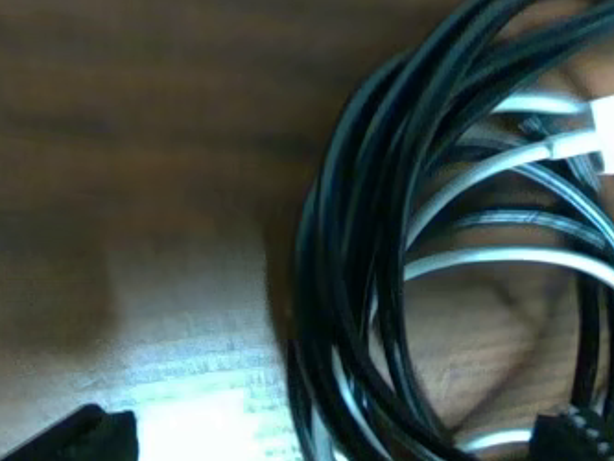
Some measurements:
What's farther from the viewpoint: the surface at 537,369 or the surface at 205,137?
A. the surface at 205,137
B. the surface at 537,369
B. the surface at 537,369
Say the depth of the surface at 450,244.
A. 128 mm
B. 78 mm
A. 128 mm
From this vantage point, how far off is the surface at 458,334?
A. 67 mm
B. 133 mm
B. 133 mm
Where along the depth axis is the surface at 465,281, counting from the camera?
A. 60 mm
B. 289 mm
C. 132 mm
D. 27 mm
C. 132 mm
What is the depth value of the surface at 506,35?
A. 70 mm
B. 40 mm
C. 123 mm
C. 123 mm
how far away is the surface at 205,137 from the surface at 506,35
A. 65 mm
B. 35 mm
A. 65 mm
